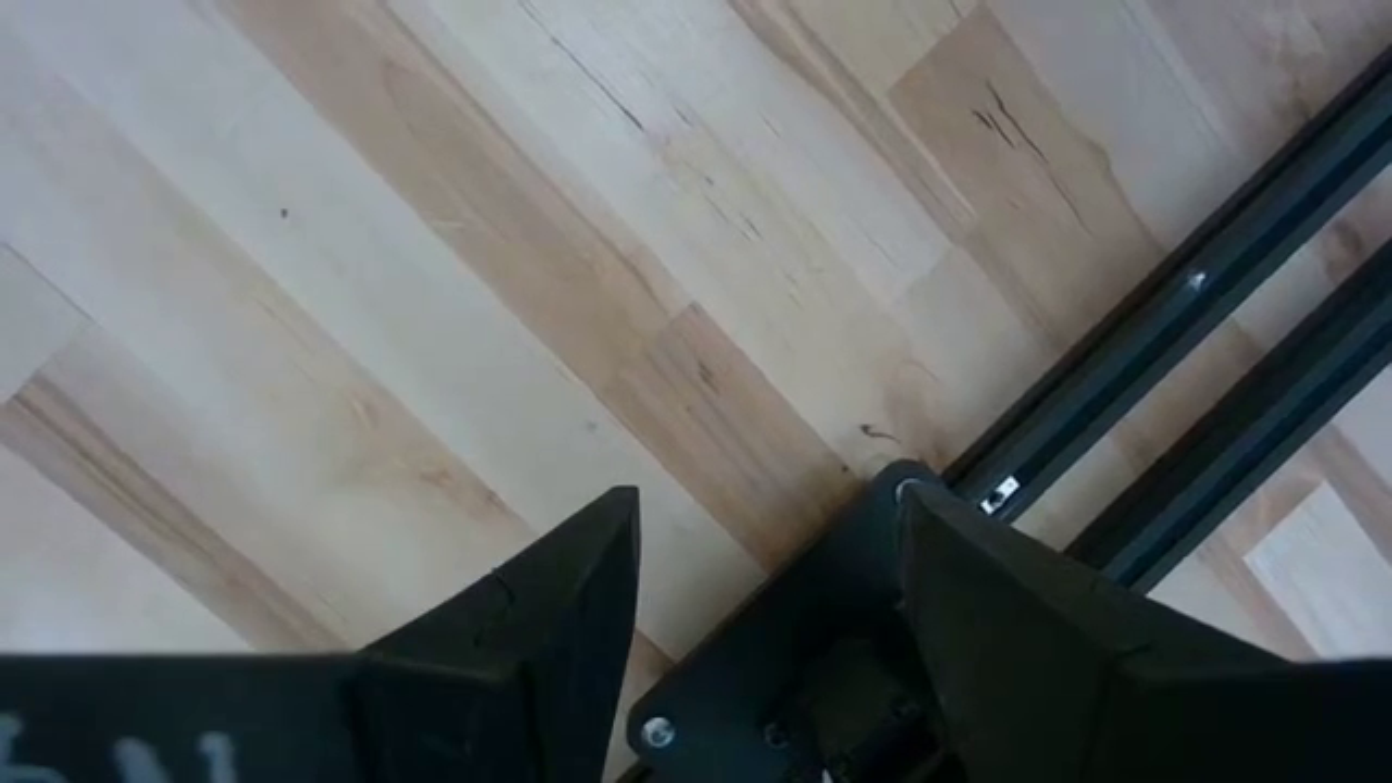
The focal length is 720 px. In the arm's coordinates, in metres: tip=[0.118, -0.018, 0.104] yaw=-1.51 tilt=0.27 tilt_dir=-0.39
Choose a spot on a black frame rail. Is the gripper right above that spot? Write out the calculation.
Black frame rail: at (1219, 414)
Where the gripper would land: (686, 406)
Gap right in the picture ≈ 0.193 m
Gap up in the picture ≈ -0.007 m
Picture right, in the arm's axes = (cos(yaw), sin(yaw)) = (cos(-1.51), sin(-1.51)) = (0.061, -0.998)
Picture up, in the arm's axes = (-sin(yaw), cos(yaw)) = (0.998, 0.061)
Move = gap right · picture right + gap up · picture up = 0.193 · (0.061, -0.998) + (-0.007) · (0.998, 0.061) = (0.005, -0.193) m
New position = tip + move = (0.118, -0.018) + (0.005, -0.193) = (0.123, -0.211) m
Distance to move = √(0.005² + (-0.193)²) = 0.193 m
Lined up (within 0.02 m)? 0.193 ≥ 0.02, so no
